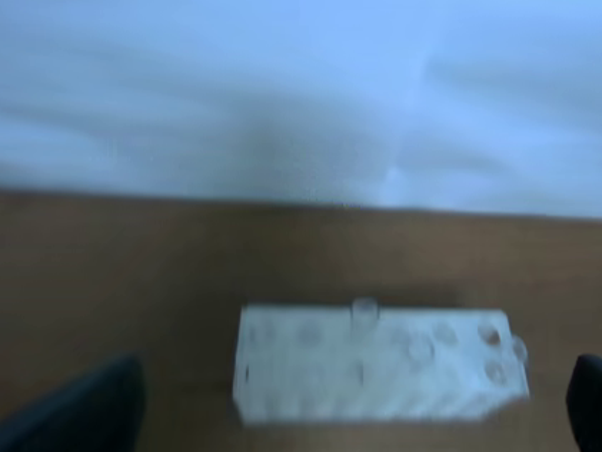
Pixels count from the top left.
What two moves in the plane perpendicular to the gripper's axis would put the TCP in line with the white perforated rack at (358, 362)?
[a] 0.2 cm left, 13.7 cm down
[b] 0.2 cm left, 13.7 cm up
[a]
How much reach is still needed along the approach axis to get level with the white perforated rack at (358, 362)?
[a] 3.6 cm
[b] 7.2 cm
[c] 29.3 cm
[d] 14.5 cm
[d]
